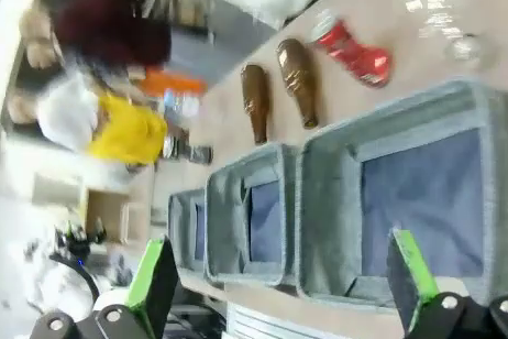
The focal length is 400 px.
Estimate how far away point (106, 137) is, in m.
2.49
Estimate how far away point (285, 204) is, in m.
0.57
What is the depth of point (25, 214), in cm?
474.0
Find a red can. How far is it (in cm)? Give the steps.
Position in the image: (368, 63)
Edges: (315, 25), (388, 77)
Apparent span = sqrt((388 - 315)^2 + (77 - 25)^2) = 90 px
Real span ≈ 12.4 cm
Depth = focal length * real span / apparent span = 400 * 12.4 / 90 = 55.1 cm
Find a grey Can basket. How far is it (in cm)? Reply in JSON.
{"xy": [427, 165], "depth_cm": 45.0}
